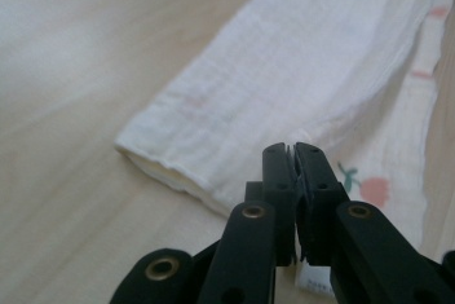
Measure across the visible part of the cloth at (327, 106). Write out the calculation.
Physical span ≈ 16.3 cm
Opposite edges: (166, 87), (428, 119)
Apparent span = sqrt((428 - 166)^2 + (119 - 87)^2) = 264 px
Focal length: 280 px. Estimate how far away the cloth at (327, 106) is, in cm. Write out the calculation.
Distance = focal length * physical span / apparent span = 280 * 16.3 / 264 = 17.3 cm
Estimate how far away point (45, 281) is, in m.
0.111
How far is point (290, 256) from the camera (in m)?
0.078
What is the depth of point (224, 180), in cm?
12.6
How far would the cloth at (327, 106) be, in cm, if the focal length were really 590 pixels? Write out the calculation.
Distance = focal length * physical span / apparent span = 590 * 16.3 / 264 = 36.4 cm
